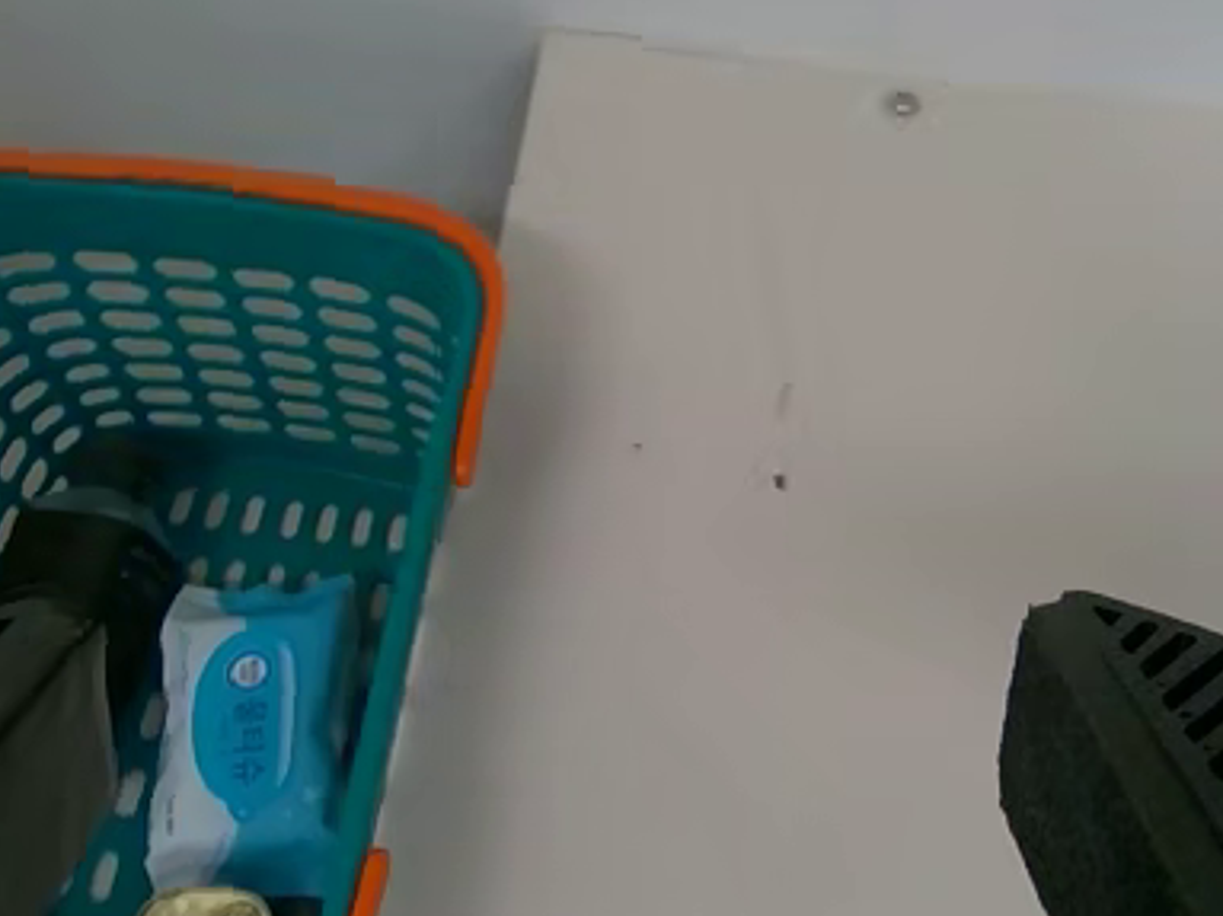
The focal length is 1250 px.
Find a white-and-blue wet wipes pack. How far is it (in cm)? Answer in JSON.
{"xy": [263, 662], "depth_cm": 54.3}
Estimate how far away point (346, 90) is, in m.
0.638
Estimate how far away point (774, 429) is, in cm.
50.1
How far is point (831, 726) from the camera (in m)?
0.449
